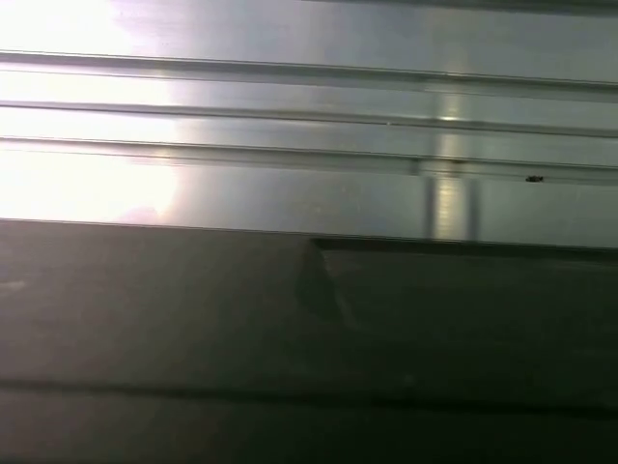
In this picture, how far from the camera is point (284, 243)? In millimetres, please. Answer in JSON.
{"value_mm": 183}

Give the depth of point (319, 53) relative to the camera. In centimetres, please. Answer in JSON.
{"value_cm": 18.0}

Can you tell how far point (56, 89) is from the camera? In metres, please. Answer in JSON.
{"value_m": 0.190}

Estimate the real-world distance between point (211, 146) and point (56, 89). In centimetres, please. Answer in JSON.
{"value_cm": 8.1}

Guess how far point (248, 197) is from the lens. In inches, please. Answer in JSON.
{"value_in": 8.0}

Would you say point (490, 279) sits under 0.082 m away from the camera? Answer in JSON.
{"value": false}

